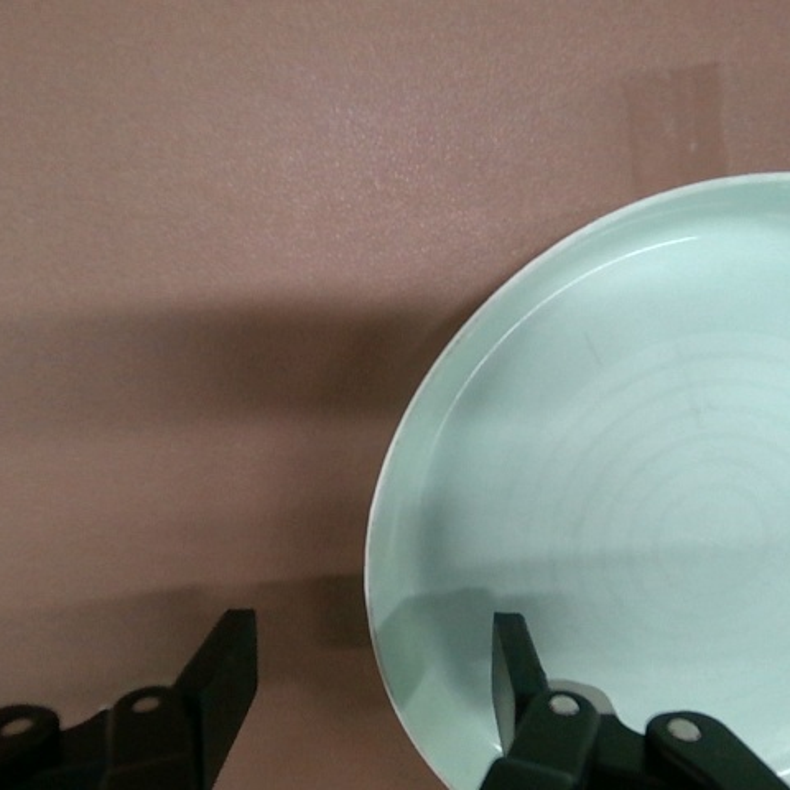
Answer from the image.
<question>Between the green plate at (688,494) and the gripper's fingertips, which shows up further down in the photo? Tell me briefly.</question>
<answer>The gripper's fingertips are further down in the photo.</answer>
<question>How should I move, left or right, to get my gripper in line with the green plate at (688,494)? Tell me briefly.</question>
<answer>right</answer>
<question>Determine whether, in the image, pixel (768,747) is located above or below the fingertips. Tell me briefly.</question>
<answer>In the image, pixel (768,747) is below the fingertips.</answer>
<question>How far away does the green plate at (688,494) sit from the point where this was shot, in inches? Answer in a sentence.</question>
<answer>The green plate at (688,494) sits about 6.5 in away.</answer>
